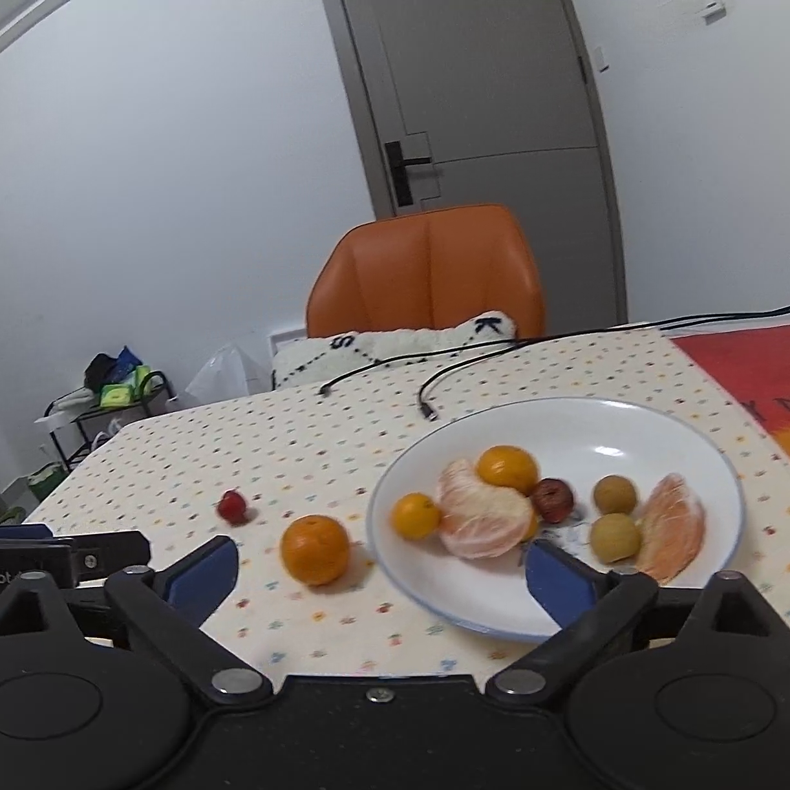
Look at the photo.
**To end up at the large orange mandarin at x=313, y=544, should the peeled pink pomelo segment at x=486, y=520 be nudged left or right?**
left

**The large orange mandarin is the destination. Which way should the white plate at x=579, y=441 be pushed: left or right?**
left

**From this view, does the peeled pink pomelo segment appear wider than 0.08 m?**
No.

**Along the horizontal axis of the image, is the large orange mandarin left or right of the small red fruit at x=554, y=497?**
left

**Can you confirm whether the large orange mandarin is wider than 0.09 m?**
No.

